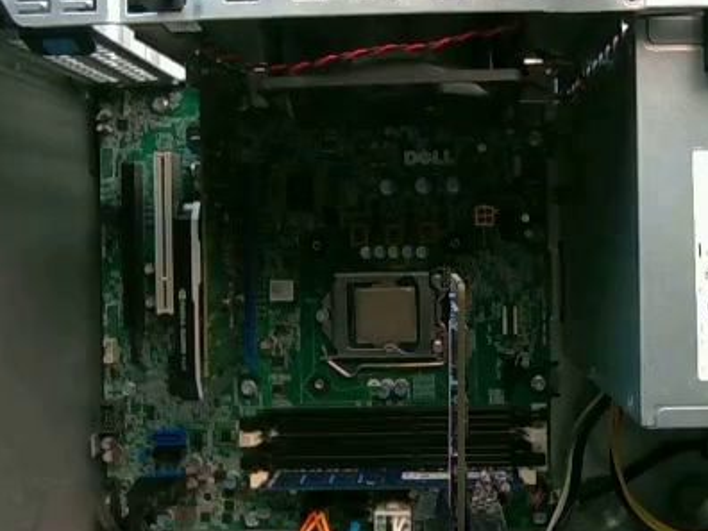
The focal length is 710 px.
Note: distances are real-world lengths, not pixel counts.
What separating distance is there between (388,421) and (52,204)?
203 mm

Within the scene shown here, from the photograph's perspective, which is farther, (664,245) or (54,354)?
(54,354)

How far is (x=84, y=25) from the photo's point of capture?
0.778ft

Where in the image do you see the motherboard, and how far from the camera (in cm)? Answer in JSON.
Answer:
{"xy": [288, 215], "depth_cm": 38.8}

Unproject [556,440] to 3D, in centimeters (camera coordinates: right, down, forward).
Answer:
(11.1, 9.6, 38.3)

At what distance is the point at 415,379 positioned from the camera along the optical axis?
0.384m

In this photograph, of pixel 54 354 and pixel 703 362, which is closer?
pixel 703 362

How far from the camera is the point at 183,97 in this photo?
1.290 feet

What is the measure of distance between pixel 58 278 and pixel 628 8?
11.45 inches

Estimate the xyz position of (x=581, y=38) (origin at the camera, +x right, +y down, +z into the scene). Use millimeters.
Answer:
(89, -88, 266)

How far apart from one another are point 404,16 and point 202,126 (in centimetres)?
13.0

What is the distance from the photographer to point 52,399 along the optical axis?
0.358m

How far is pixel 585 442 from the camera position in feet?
1.218

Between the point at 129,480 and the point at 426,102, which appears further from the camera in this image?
the point at 129,480

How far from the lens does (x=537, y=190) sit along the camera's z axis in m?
0.373

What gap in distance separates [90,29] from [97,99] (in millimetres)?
150

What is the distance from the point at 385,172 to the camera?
381 mm

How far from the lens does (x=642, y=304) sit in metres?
0.233
